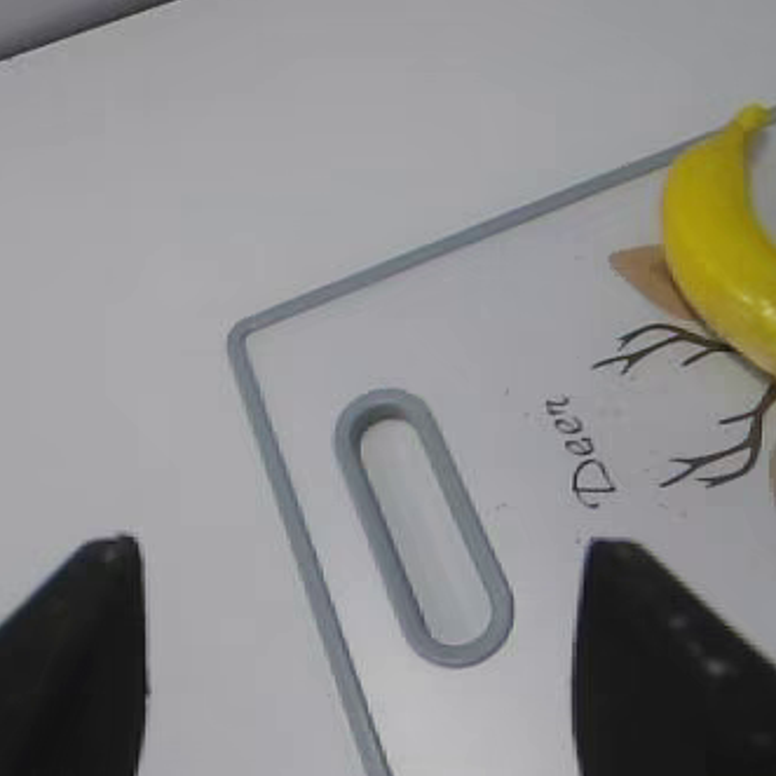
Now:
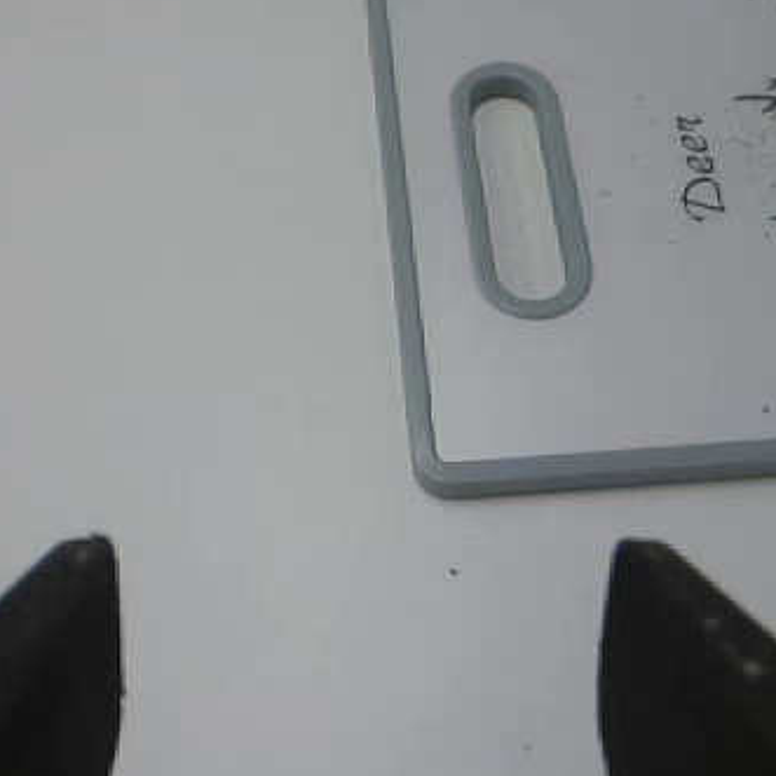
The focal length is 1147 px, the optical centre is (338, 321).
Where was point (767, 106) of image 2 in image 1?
[624, 367]
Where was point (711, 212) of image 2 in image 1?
[603, 495]
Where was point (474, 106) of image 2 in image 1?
[357, 441]
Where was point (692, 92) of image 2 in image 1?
[552, 372]
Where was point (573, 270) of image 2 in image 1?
[495, 596]
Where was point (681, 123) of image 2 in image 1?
[550, 407]
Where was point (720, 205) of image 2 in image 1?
[610, 485]
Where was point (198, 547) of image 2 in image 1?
out of view
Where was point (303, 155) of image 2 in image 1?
[211, 542]
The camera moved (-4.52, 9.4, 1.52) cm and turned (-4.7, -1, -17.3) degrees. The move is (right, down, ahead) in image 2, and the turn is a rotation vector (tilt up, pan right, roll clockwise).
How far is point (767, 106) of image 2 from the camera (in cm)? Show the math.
Match in image 1: (624, 367)
Lens distortion: small
With the camera's turn undone = (624, 367) rotated by (4.7, 1, 17.3) degrees = (632, 360)
Parallax in y = 360 - 106 = 254 px
Pixels from centre = 360 - 321 = 39 px
Depth = (focal length × move down - pixels from centre × move ahead) / parallax = (1147 × 9.4 - 39 × 1.52) / 254 = (10781.8 - 59.28) / 254 = 10722.52 / 254 = 42.2 cm
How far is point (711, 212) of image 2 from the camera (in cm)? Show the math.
Match in image 1: (603, 495)
Lens distortion: small
With the camera's turn undone = (603, 495) rotated by (4.7, 1, 17.3) degrees = (571, 475)
Parallax in y = 475 - 212 = 263 px
Pixels from centre = 475 - 321 = 154 px
Depth = (focal length × move down - pixels from centre × move ahead) / parallax = (1147 × 9.4 - 154 × 1.52) / 263 = (10781.8 - 234.08) / 263 = 10547.72 / 263 = 40.1 cm
